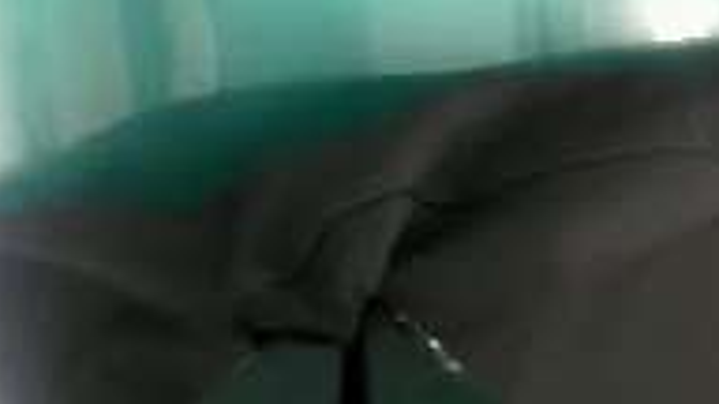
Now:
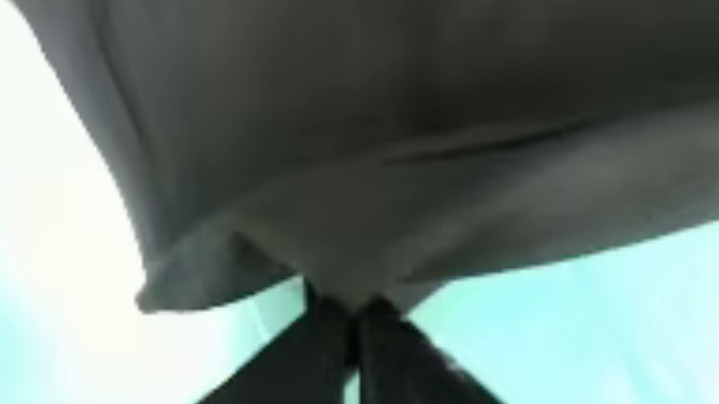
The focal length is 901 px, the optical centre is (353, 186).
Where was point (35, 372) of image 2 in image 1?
out of view
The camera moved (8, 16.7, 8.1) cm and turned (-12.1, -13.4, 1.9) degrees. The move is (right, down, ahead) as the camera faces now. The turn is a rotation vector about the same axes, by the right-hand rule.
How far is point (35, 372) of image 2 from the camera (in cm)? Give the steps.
In image 1: out of view, so can't triangulate
Estimated depth: about 31.6 cm
